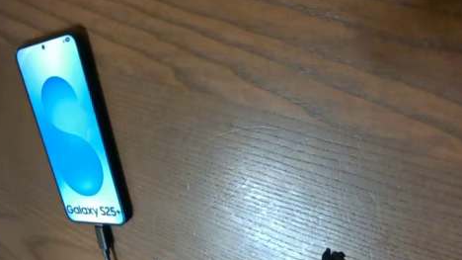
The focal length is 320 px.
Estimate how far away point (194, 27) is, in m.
0.20
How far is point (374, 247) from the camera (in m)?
0.20
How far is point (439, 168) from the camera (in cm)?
17.6
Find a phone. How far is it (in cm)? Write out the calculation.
Location: (54, 58)
Edge pixels: (49, 37), (98, 222)
Apparent span = √((98 - 49)² + (222 - 37)²) = 191 px
Real span ≈ 15.5 cm
Depth = focal length × real span / apparent span = 320 × 15.5 / 191 = 26.0 cm
